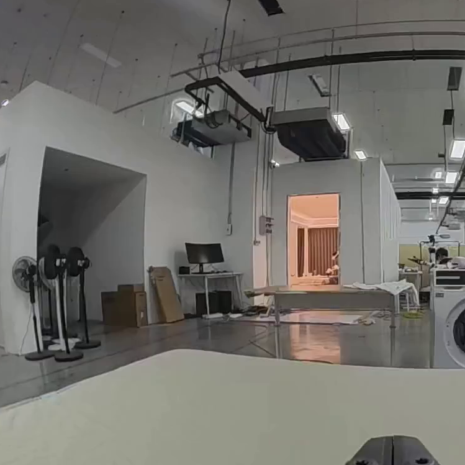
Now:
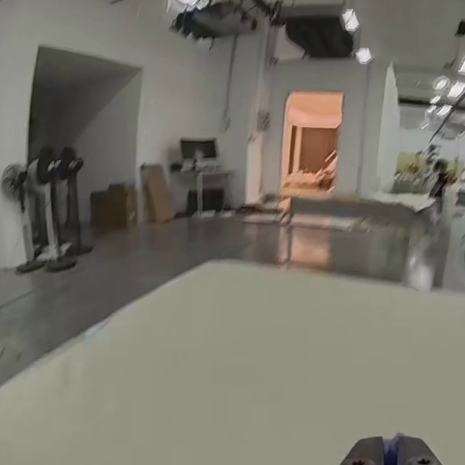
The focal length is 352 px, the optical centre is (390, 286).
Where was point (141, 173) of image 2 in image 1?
[149, 275]
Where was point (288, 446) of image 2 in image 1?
out of view
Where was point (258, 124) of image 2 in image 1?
[261, 227]
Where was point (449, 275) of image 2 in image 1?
[438, 356]
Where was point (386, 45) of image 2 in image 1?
[378, 143]
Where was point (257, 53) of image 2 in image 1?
[254, 159]
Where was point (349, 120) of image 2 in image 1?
[348, 217]
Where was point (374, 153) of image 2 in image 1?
[376, 248]
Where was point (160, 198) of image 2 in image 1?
[168, 299]
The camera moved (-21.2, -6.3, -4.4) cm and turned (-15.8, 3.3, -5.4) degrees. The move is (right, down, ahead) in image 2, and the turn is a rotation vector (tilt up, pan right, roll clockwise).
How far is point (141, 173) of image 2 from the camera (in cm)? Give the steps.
Same point in image 1: (149, 275)
Lens distortion: too large to triangulate
Depth by eye ≈ 420.9 cm
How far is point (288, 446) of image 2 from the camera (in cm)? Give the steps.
Same point in image 1: out of view, so can't triangulate
Depth by eye ≈ 42.5 cm
